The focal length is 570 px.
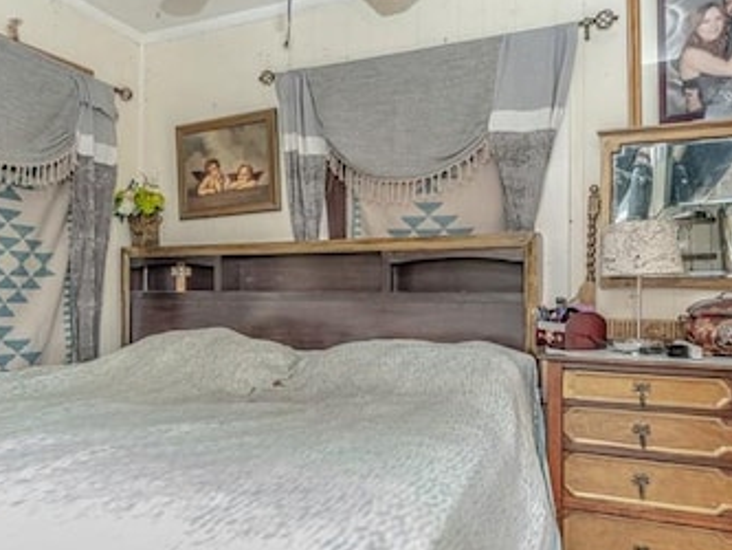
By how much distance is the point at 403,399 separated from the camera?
185 cm

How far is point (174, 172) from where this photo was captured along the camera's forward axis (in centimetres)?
321

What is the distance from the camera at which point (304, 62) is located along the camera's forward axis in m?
2.94

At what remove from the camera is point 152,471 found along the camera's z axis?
3.68 feet

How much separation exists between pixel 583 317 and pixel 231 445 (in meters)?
1.49

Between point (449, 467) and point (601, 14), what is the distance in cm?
212

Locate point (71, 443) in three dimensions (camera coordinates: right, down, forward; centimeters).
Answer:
(-69, 39, 131)

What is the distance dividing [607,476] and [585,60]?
1.69m

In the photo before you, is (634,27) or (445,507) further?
(634,27)

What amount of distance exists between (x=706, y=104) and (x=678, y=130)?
0.16 meters

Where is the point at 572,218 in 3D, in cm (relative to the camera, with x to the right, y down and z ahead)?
(87, -25, 254)

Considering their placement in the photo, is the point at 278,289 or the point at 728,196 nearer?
the point at 728,196

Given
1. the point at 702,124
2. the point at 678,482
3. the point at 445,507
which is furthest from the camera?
the point at 702,124

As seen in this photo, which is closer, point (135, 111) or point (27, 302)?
point (27, 302)

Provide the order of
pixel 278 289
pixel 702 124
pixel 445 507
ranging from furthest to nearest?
pixel 278 289 > pixel 702 124 > pixel 445 507

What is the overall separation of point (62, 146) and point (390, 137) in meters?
1.54

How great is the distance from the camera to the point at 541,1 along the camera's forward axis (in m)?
2.58

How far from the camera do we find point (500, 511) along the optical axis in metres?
1.36

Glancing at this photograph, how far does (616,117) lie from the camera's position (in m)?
2.50

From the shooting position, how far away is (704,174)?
7.65 ft

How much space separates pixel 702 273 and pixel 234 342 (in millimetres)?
1866

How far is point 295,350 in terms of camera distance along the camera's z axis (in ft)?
8.28

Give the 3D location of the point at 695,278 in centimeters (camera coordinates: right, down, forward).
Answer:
(127, 1, 235)
